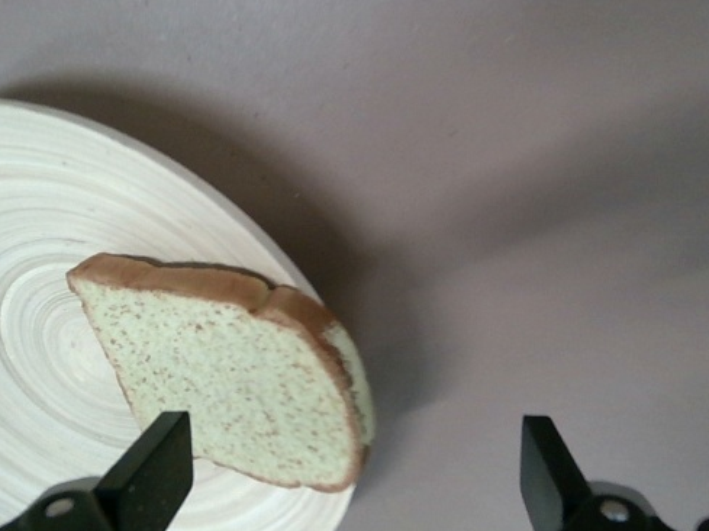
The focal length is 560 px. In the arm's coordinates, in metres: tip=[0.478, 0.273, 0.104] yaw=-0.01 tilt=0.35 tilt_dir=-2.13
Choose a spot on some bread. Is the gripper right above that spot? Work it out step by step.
Bread: at (237, 380)
Where the gripper would land: (413, 263)
Error right in the picture ≈ -0.073 m
Error up in the picture ≈ -0.041 m
Picture right, in the arm's axes = (cos(yaw), sin(yaw)) = (cos(-0.01), sin(-0.01)) = (1.000, -0.010)
Picture up, in the arm's axes = (-sin(yaw), cos(yaw)) = (0.010, 1.000)
Move = error right × picture right + error up × picture up = -0.073 × (1.000, -0.010) + (-0.041) × (0.010, 1.000) = (-0.073, -0.040) m
Target = tip + move = (0.478, 0.273) + (-0.073, -0.040) = (0.405, 0.233) m
Distance to move = √((-0.073)² + (-0.040)²) = 0.083 m
Lined up (within 0.02 m)? 0.083 ≥ 0.02, so no
